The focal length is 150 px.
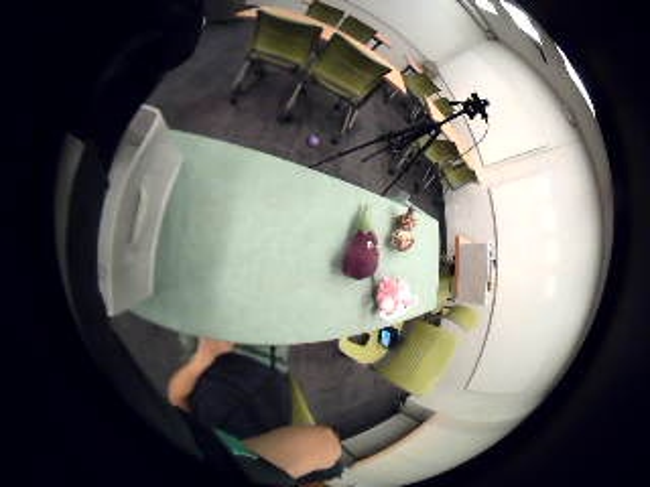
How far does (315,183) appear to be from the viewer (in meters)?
0.398

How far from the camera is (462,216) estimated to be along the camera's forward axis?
208.4 centimetres

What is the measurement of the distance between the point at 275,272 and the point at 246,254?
7.5 cm

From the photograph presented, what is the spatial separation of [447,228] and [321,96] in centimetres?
286.6

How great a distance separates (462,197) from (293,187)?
2.992 m

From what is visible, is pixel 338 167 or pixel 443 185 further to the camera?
pixel 443 185

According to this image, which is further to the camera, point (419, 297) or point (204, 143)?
point (419, 297)

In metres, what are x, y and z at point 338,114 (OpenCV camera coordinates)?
(0.095, -1.376, 1.463)

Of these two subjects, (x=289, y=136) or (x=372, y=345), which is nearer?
(x=372, y=345)

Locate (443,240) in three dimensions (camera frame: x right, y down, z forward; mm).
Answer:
(1979, 104, 2273)

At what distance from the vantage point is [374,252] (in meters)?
0.379

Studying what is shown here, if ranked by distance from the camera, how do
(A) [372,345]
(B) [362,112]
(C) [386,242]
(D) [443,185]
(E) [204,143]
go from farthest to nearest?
(D) [443,185], (B) [362,112], (A) [372,345], (C) [386,242], (E) [204,143]

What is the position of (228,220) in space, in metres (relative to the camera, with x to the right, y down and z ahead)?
(-0.217, -0.031, 0.290)

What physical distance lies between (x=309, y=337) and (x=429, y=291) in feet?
2.038

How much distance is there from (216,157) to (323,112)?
1600mm

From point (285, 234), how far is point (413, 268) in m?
0.525

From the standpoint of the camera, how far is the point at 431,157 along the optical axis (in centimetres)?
143.4

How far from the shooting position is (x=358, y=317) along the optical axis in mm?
420

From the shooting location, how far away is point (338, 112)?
1.469m

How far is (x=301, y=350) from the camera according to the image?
1.038 meters

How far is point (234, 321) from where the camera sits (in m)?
0.270

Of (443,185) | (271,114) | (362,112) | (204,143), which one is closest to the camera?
(204,143)

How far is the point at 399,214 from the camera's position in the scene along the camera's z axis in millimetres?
556
